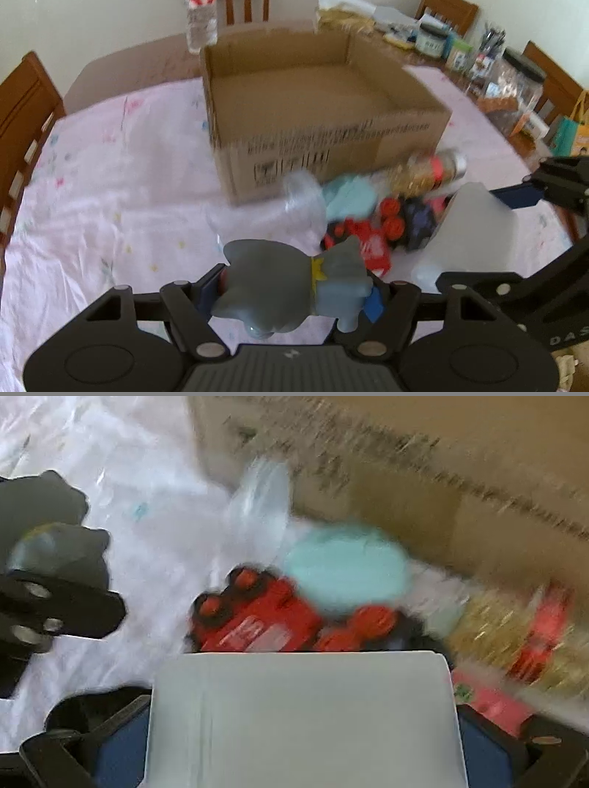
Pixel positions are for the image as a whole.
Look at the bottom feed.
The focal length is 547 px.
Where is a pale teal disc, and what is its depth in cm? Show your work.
Location: (346, 566)
Edge pixels: (280, 569), (411, 569)
Span in pixels = 411 - 280 = 131 px
True span: about 6.1 cm
Depth = focal length * true span / span in pixels = 547 * 6.1 / 131 = 25.5 cm
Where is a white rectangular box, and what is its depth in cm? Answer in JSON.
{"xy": [306, 747], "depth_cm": 12.4}
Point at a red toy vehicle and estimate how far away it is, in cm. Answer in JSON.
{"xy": [250, 627], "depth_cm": 22.2}
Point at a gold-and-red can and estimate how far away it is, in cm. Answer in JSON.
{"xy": [536, 644], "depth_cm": 20.5}
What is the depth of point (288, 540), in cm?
28.2
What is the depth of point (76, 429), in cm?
33.9
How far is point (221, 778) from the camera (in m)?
0.120
